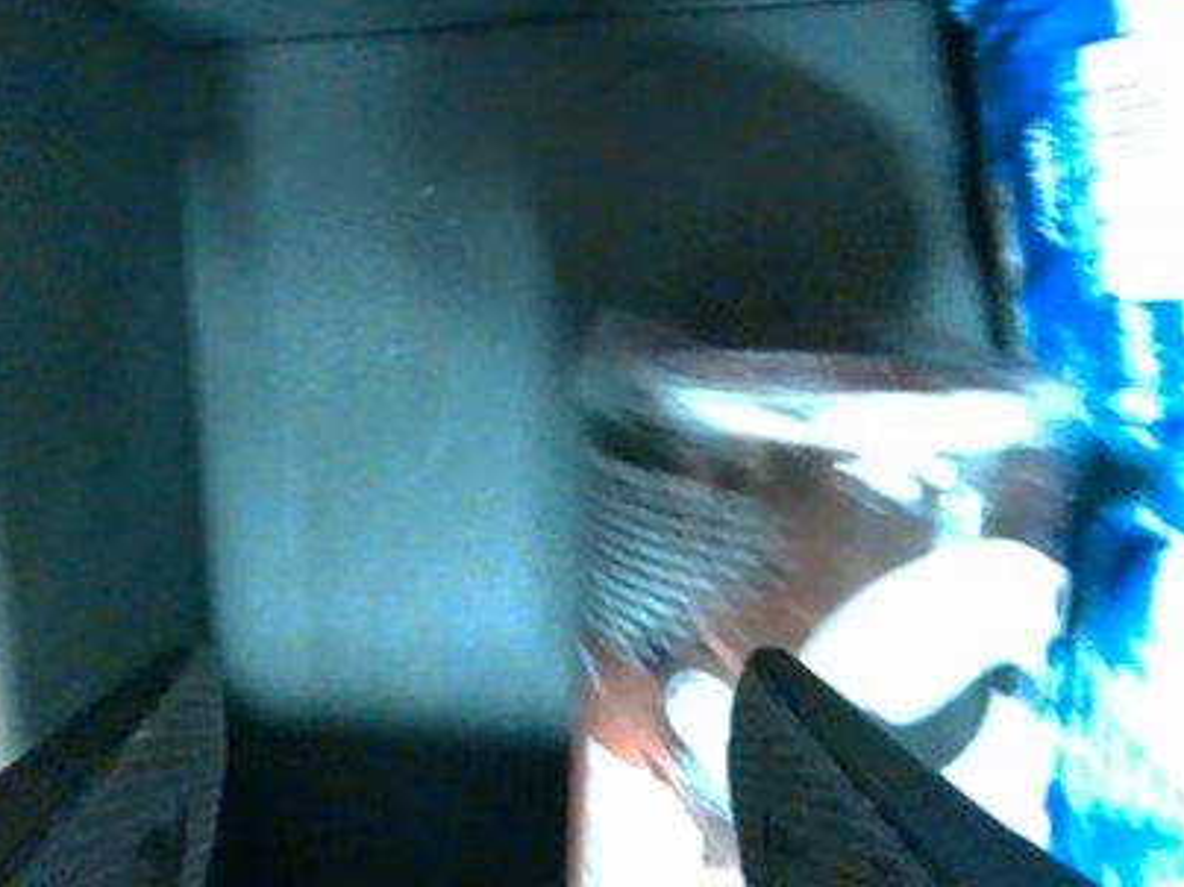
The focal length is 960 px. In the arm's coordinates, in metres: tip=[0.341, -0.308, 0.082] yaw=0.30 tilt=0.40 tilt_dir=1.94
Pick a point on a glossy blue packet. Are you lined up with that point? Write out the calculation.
Glossy blue packet: at (1144, 30)
Where the gripper would land: (478, 508)
Offset right in the image ≈ 0.091 m
Offset up in the image ≈ 0.078 m
Image right, in the arm's axes = (cos(yaw), sin(yaw)) = (cos(0.30), sin(0.30)) = (0.955, 0.296)
Image up, in the arm's axes = (-sin(yaw), cos(yaw)) = (-0.296, 0.955)
Move = offset right × image right + offset up × image up = 0.091 × (0.955, 0.296) + 0.078 × (-0.296, 0.955) = (0.064, 0.101) m
Target = tip + move = (0.341, -0.308) + (0.064, 0.101) = (0.405, -0.207) m
Length of the move = √(0.064² + 0.101²) = 0.120 m
Lined up (within 0.02 m)? 0.120 ≥ 0.02, so no
